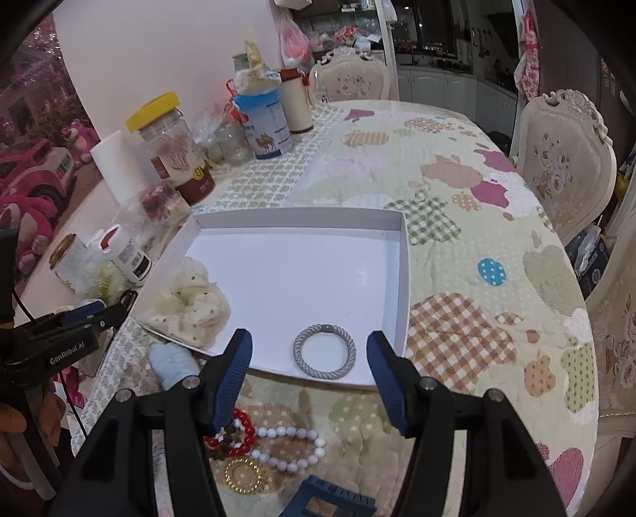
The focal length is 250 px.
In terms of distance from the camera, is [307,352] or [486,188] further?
[486,188]

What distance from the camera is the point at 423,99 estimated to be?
7.243 ft

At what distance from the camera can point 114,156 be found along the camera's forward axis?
1.080 feet

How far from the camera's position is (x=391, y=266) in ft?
0.89

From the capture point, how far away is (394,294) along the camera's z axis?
0.811 feet

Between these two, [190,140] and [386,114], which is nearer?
[190,140]

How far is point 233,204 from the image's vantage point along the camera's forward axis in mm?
432

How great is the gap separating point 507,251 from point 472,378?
0.18 m

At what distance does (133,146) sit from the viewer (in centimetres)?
36.9

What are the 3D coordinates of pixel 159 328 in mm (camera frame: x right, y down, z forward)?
(-173, 66, 244)

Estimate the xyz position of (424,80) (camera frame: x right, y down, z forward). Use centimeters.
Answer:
(142.6, -232.8, 199.9)

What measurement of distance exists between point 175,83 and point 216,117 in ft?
0.60

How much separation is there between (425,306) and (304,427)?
0.554ft

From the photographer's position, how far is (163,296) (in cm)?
27.5

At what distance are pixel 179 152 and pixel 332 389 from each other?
48.6 centimetres

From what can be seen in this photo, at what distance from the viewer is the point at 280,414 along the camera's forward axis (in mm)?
197

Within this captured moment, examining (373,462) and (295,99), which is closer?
(373,462)
